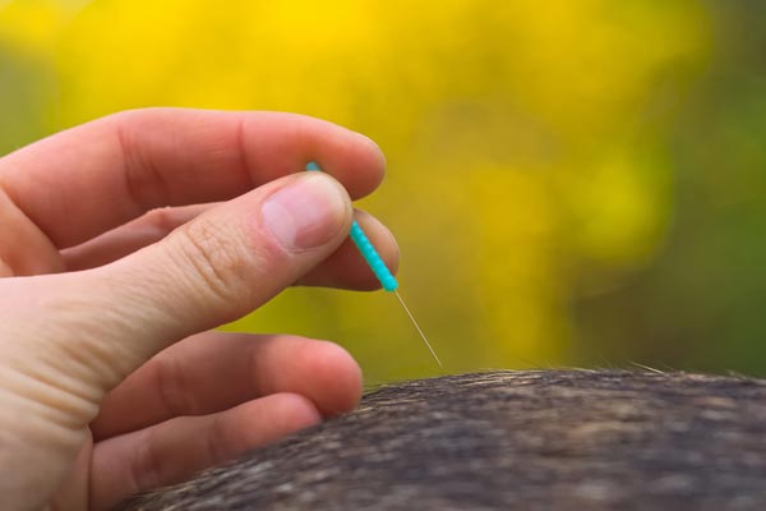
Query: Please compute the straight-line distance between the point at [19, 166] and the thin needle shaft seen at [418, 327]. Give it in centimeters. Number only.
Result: 9.3
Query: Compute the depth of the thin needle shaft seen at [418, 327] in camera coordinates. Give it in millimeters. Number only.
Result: 296
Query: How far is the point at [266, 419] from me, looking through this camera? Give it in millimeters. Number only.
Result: 250
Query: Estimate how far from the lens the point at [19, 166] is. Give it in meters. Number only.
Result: 0.297
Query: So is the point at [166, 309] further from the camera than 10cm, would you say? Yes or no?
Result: Yes.
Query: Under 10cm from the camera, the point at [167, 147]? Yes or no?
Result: No.
